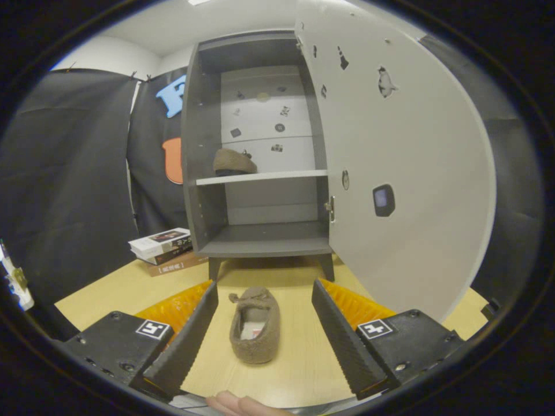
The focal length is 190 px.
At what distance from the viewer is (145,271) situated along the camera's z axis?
524 mm

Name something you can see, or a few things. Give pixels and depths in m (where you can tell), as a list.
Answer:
- open cabinet (257, 240): 0.509 m
- table (303, 370)
- slipper (255, 326)

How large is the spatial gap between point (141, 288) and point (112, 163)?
838mm

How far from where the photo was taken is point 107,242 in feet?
2.17

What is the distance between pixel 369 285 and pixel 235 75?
0.95 metres

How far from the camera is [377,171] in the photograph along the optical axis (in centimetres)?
20.3

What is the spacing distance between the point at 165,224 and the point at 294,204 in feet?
2.41

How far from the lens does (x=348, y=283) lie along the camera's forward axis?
0.45 metres

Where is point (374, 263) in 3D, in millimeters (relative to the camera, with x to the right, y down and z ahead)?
(130, 83, 211)

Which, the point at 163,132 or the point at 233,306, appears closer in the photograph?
the point at 233,306

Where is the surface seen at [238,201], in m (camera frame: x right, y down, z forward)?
(-0.143, -0.026, 0.675)

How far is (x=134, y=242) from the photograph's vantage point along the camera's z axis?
537 millimetres

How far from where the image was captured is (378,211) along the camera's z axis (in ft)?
0.69

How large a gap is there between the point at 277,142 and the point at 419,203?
1.970ft

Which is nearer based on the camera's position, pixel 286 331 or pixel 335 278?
pixel 286 331

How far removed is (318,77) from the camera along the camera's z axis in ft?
1.07

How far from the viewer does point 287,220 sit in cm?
68.3

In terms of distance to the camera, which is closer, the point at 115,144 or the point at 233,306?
the point at 233,306
